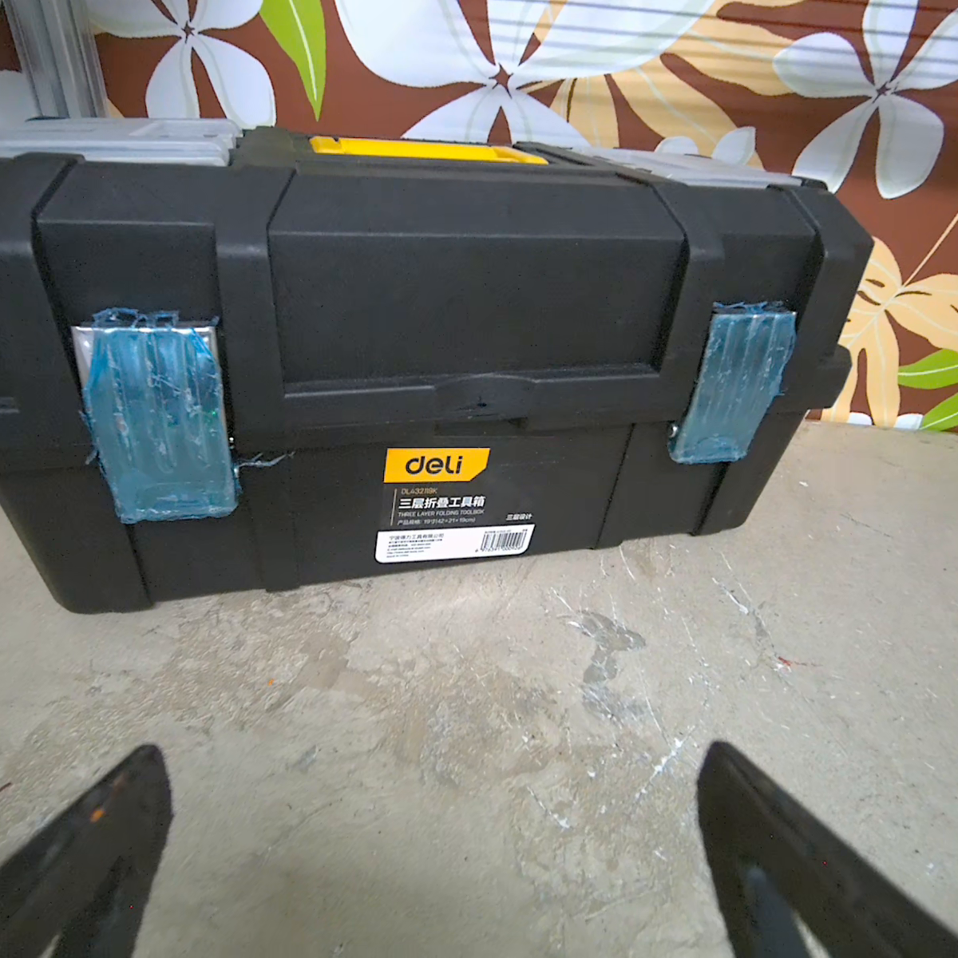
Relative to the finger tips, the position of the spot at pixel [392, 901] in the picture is lower.
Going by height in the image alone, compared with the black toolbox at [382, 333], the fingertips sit lower.
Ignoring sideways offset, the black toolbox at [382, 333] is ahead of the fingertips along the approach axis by 147 millimeters.
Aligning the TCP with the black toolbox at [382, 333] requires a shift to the left.
